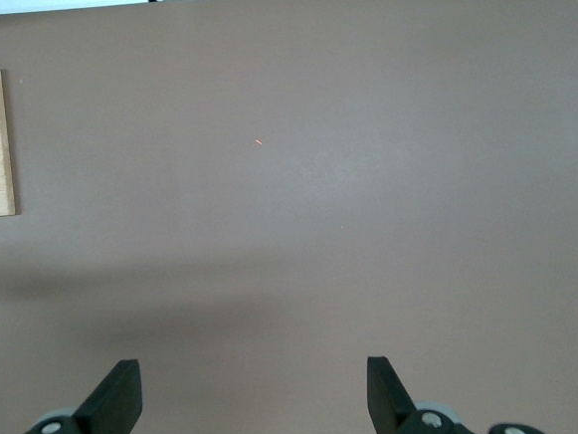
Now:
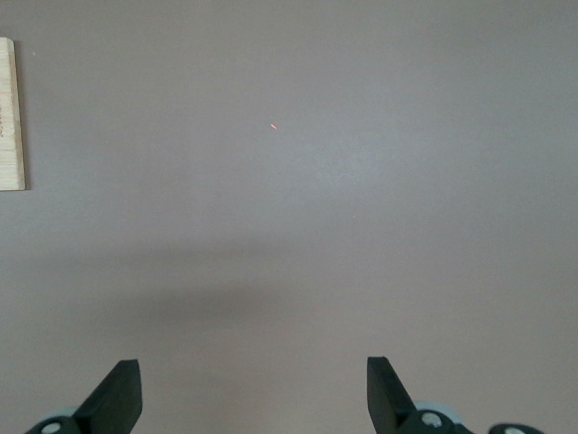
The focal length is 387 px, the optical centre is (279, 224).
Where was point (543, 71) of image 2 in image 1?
[520, 76]
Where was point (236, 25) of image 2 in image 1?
[217, 45]
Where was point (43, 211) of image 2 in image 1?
[34, 235]
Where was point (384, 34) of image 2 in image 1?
[362, 47]
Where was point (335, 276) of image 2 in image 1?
[326, 287]
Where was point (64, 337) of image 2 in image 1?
[58, 361]
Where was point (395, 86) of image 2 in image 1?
[376, 97]
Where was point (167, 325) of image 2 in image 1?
[161, 344]
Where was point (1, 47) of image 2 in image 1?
out of view
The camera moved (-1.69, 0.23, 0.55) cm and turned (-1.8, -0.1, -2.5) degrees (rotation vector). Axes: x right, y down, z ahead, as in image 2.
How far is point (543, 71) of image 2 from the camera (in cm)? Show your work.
In image 1: (520, 76)
Lens distortion: small
Without the rotation = (520, 76) rotated by (1.8, 0.1, 2.5) degrees = (530, 73)
Disparity in x = 530 - 543 = -13 px
Pixels from centre = 530 - 279 = 251 px
Depth = (focal length · move right - pixels from centre · move ahead) / disparity = (387 · (-1.69) - 251 · 0.55) / (-13) = (-654.03 - 138.05) / (-13) = -792.08 / (-13) = 60.9 cm
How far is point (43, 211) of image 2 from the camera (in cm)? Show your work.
In image 1: (34, 235)
Lens distortion: small
Without the rotation = (34, 235) rotated by (1.8, 0.1, 2.5) degrees = (35, 212)
Disparity in x = 35 - 43 = -8 px, too small to triangulate
Depth by eye ≈ 63.6 cm
